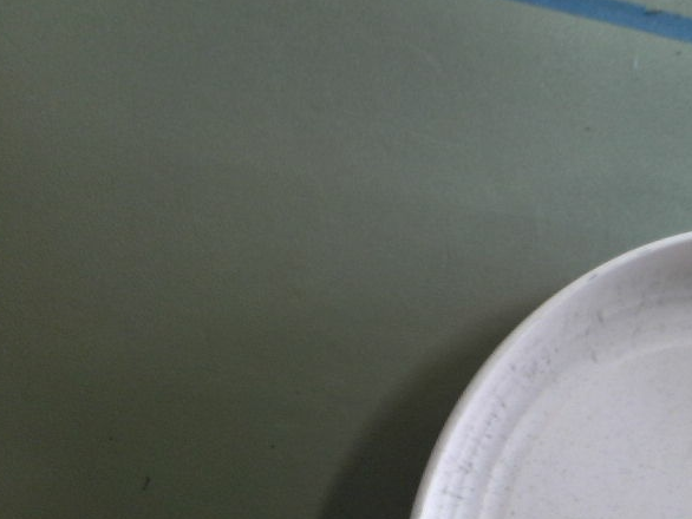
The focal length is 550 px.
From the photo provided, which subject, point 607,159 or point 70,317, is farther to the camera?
point 607,159

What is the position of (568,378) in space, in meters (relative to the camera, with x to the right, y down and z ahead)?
(0.074, 0.039, 0.182)

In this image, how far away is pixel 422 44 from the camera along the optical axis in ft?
0.636

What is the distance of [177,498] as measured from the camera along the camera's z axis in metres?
0.177

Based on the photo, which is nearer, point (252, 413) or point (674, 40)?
point (252, 413)

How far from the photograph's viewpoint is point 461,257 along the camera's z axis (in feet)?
0.628

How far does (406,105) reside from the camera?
7.56 inches

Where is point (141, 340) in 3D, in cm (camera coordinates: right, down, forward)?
(-6.6, 2.6, 17.8)

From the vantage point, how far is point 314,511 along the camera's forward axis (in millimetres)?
181

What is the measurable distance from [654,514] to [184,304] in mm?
173

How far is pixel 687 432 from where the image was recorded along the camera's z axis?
18.9 centimetres

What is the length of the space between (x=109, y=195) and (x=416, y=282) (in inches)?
4.17

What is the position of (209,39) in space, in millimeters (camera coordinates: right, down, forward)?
(-46, -74, 185)

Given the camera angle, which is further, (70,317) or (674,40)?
(674,40)

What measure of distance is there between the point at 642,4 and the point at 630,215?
80 mm

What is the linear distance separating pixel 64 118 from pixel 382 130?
0.344 ft

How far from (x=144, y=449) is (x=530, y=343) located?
12.6 cm

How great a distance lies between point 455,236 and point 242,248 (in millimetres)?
73

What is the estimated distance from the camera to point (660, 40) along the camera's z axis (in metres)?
0.204

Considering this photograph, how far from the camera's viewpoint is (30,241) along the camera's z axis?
17.6 centimetres

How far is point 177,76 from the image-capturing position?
0.184 m
